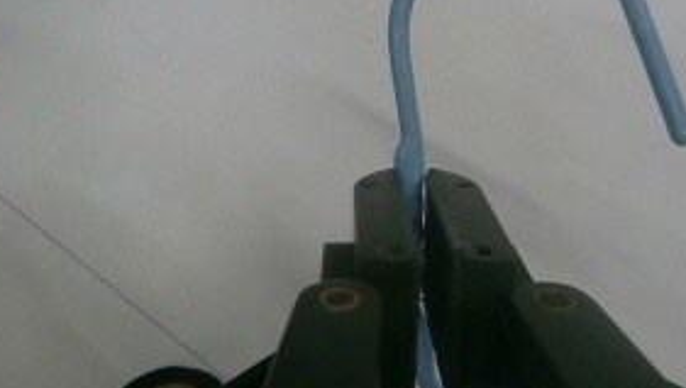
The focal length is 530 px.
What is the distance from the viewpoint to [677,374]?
15.0 cm

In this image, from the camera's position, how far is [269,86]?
0.186m

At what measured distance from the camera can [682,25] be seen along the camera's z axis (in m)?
0.184

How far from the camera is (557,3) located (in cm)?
18.9

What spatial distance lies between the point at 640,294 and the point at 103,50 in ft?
0.652

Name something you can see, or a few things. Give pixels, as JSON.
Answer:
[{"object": "hook", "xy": [401, 45]}]

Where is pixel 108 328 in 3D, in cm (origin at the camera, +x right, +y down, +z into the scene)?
(-7.1, 4.1, 16.4)

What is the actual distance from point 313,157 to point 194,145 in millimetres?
41

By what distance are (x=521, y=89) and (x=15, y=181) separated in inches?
6.84

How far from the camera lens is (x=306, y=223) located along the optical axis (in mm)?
171

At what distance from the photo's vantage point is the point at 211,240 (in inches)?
6.73

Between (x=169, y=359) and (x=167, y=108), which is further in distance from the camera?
(x=167, y=108)

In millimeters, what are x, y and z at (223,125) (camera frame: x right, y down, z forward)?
(-41, -23, 183)

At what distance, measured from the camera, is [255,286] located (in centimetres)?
16.6

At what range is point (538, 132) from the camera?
6.89 inches

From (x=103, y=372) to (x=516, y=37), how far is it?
0.174 meters
